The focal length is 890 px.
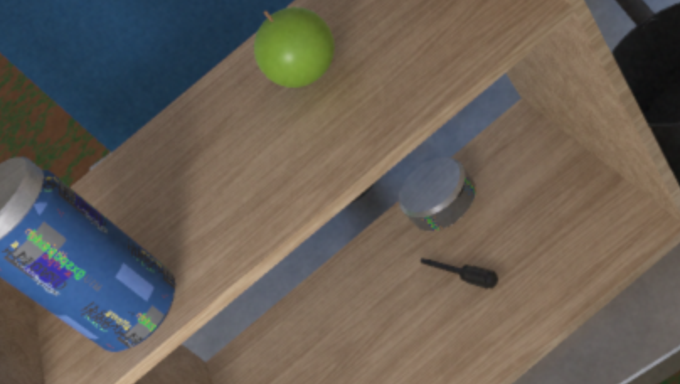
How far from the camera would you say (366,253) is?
1.03 metres

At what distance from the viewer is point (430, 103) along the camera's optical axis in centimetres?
65.7

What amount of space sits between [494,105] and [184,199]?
466mm

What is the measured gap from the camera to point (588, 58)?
27.30 inches

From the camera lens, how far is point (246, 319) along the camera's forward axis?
3.604 feet

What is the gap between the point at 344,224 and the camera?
3.628 feet

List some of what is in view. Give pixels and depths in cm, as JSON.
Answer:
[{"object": "screwdriver", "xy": [468, 273], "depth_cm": 89.5}]

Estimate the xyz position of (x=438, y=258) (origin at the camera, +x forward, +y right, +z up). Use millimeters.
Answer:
(959, 107, -72)

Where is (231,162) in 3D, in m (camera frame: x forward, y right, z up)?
(0.764, -0.091, 0.025)

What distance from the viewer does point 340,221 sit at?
3.655 ft

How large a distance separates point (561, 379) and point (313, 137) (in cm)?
31.5

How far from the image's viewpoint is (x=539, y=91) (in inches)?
36.90

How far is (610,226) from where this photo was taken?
851 mm
